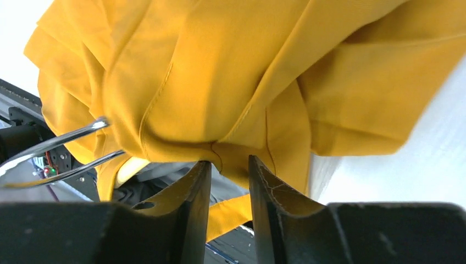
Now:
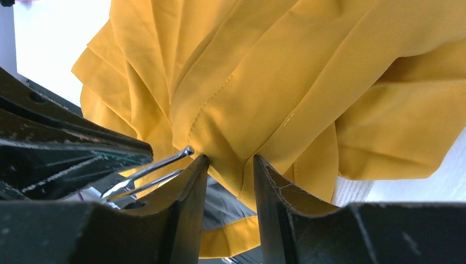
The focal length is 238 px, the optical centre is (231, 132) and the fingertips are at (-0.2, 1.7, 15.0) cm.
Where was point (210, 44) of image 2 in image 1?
[144, 20]
